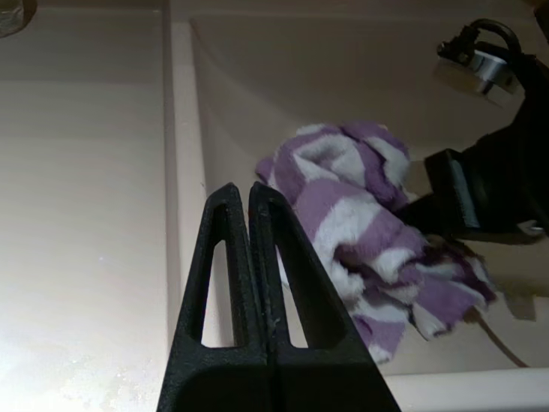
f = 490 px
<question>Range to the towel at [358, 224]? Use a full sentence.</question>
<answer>The towel at [358, 224] sits 29.0 centimeters from the camera.</answer>
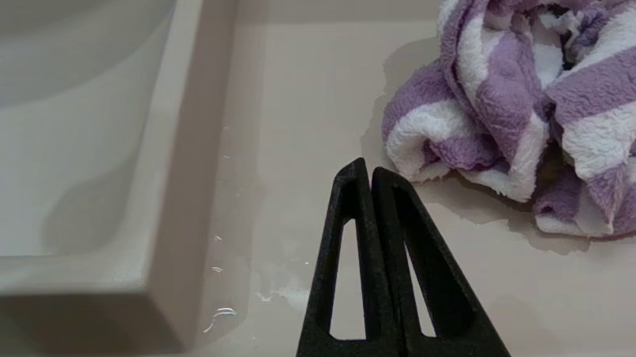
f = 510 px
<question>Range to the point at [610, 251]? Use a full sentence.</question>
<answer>The point at [610, 251] sits 23.1 centimeters from the camera.</answer>
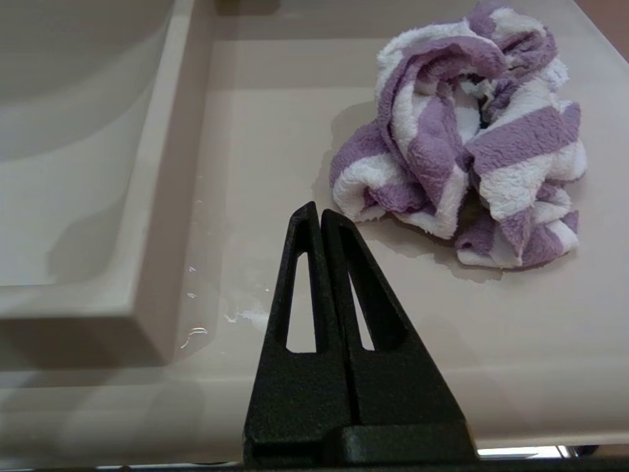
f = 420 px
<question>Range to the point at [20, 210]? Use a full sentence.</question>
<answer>The point at [20, 210] sits 31.6 centimeters from the camera.</answer>
